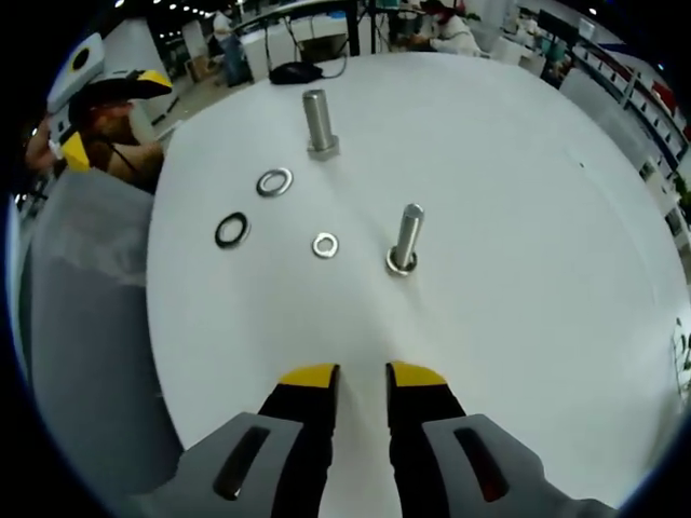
Prompt: Of pixel <193, 217> and pixel <363, 438>, which sits deeper in the scene?
Response: pixel <193, 217>

Prompt: Tell me the distance from the camera to pixel <493, 375>. Roughly is fine.
Response: roughly 11 cm

Prompt: Give me the range from the camera to pixel <335, 123>. Roughly is fine.
Response: roughly 23 cm

